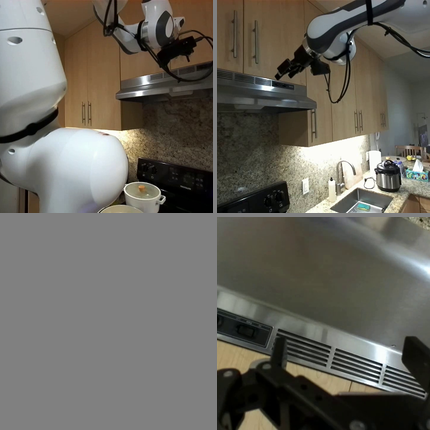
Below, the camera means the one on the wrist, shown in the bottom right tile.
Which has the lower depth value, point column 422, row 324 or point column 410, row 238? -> point column 410, row 238
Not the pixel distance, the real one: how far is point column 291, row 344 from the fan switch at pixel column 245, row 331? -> about 65 mm
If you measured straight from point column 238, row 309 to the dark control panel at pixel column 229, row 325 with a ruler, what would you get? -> about 23 mm
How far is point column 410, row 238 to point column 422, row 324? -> about 119 mm
